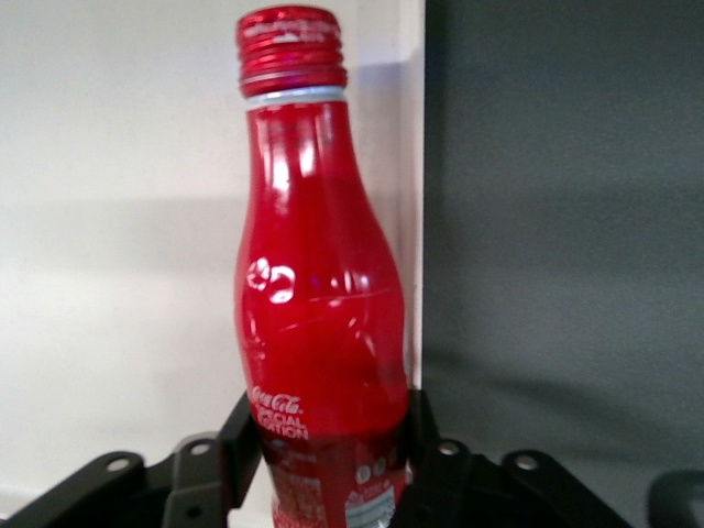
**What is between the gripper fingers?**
A red Coca-Cola bottle is between the black gripper fingers.

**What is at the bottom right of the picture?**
It is part of a black robot gripper.

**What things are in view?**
A red Coca-Cola bottle, a black gripper, a whitish surface and a dark grey surface are in view.

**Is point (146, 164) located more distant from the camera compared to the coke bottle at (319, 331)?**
yes

